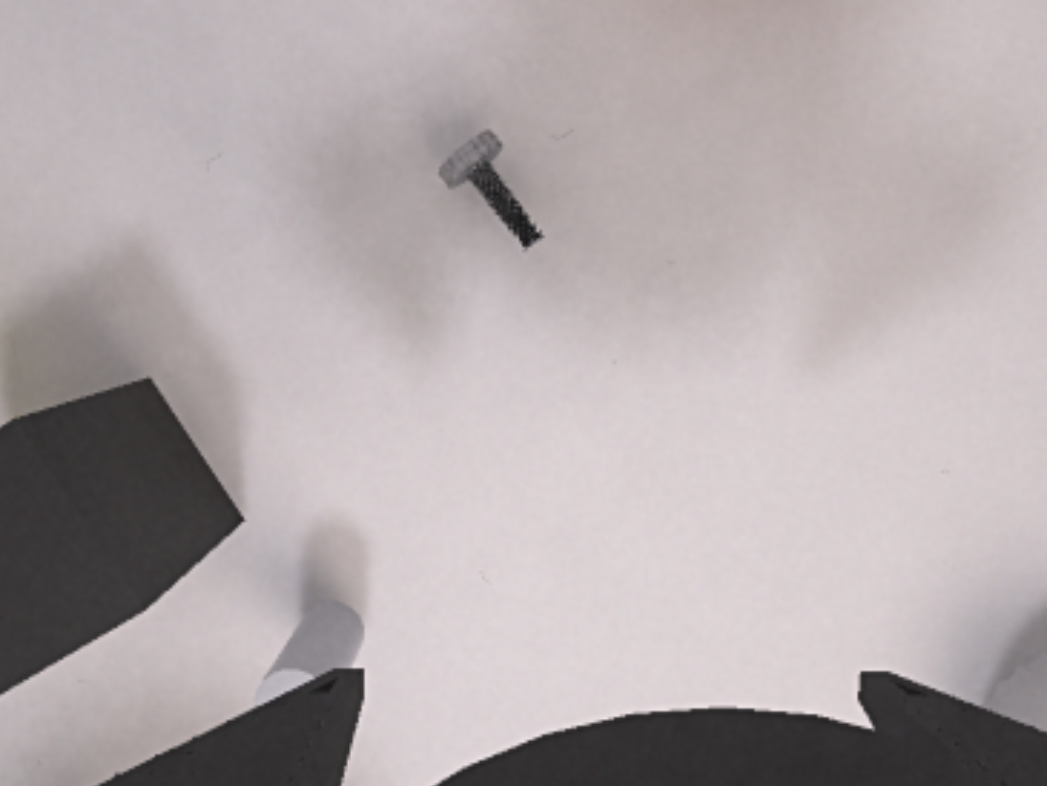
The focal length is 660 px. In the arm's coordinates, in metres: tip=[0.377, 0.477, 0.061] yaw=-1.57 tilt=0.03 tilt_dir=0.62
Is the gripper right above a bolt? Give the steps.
Bolt: pixel (489, 185)
Spot straight below the gripper: (584, 539)
Gap right in the picture ≈ -0.022 m
Gap up in the picture ≈ 0.081 m
Picture right, in the arm's axes = (cos(yaw), sin(yaw)) = (cos(-1.57), sin(-1.57)) = (0.001, -1.000)
Picture up, in the arm's axes = (-sin(yaw), cos(yaw)) = (1.000, 0.001)
Move = gap right * picture right + gap up * picture up = -0.022 * (0.001, -1.000) + 0.081 * (1.000, 0.001) = (0.081, 0.022) m
Target = tip + move = (0.377, 0.477) + (0.081, 0.022) = (0.458, 0.499) m
Length of the move = sqrt(0.081^2 + 0.022^2) = 0.084 m
Lined up (within 0.02 m)? 0.084 >= 0.02, so no
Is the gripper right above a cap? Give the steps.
Cap: pixel (314, 649)
Spot straight below the gripper: (584, 539)
Gap right in the picture ≈ -0.058 m
Gap up in the picture ≈ -0.017 m
Picture right, in the arm's axes = (cos(yaw), sin(yaw)) = (cos(-1.57), sin(-1.57)) = (0.001, -1.000)
Picture up, in the arm's axes = (-sin(yaw), cos(yaw)) = (1.000, 0.001)
Move = gap right * picture right + gap up * picture up = -0.058 * (0.001, -1.000) + (-0.017) * (1.000, 0.001) = (-0.017, 0.058) m
Target = tip + move = (0.377, 0.477) + (-0.017, 0.058) = (0.360, 0.535) m
Length of the move = sqrt((-0.017)^2 + 0.058^2) = 0.060 m
Lined up (within 0.02 m)? 0.060 >= 0.02, so no
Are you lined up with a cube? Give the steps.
Cube: pixel (41, 537)
Spot straight below the gripper: (584, 539)
Gap right in the picture ≈ -0.098 m
Gap up in the picture ≈ 0.016 m
Picture right, in the arm's axes = (cos(yaw), sin(yaw)) = (cos(-1.57), sin(-1.57)) = (0.001, -1.000)
Picture up, in the arm's axes = (-sin(yaw), cos(yaw)) = (1.000, 0.001)
Move = gap right * picture right + gap up * picture up = -0.098 * (0.001, -1.000) + 0.016 * (1.000, 0.001) = (0.016, 0.098) m
Target = tip + move = (0.377, 0.477) + (0.016, 0.098) = (0.393, 0.575) m
Length of the move = sqrt(0.016^2 + 0.098^2) = 0.099 m
Lined up (within 0.02 m)? 0.099 >= 0.02, so no
